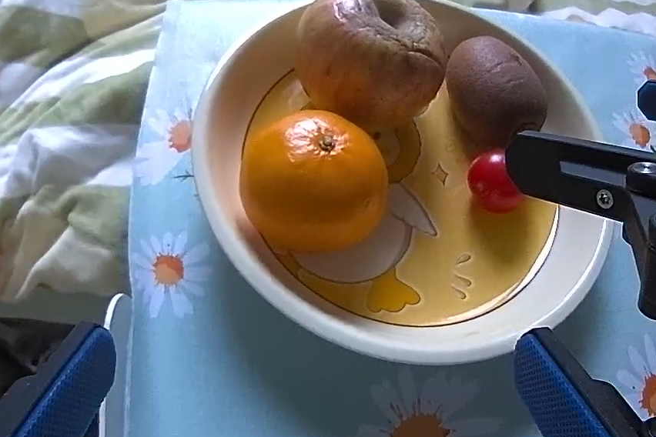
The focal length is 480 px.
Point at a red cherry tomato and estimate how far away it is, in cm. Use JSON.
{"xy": [491, 184], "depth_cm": 19.9}
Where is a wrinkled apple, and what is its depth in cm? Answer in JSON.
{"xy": [370, 53], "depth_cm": 18.3}
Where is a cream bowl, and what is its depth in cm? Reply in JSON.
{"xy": [582, 261], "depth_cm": 18.4}
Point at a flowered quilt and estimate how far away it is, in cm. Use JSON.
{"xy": [12, 45], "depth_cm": 47.6}
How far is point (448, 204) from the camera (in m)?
0.219
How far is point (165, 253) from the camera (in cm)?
20.3
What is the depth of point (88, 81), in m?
0.457
